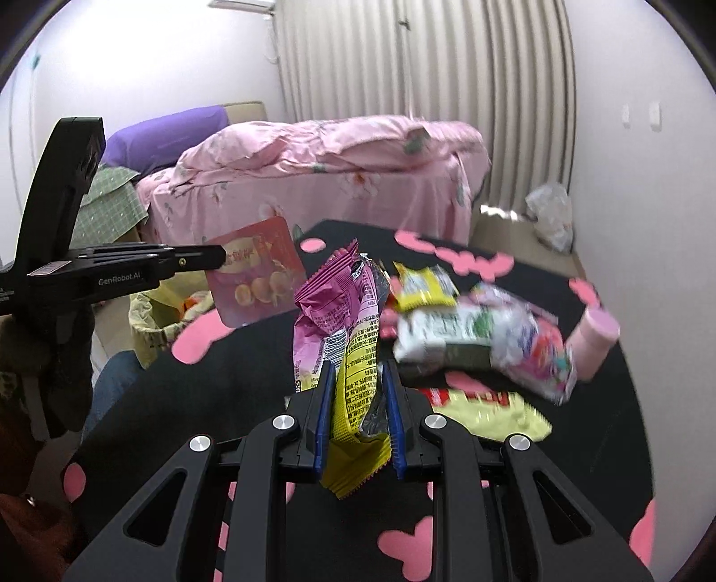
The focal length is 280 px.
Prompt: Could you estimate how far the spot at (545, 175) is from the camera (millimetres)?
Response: 1657 millimeters

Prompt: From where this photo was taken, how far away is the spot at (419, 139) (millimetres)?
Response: 465 millimeters

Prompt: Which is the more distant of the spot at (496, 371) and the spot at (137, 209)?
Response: the spot at (137, 209)

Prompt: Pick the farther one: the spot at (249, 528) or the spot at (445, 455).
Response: the spot at (445, 455)

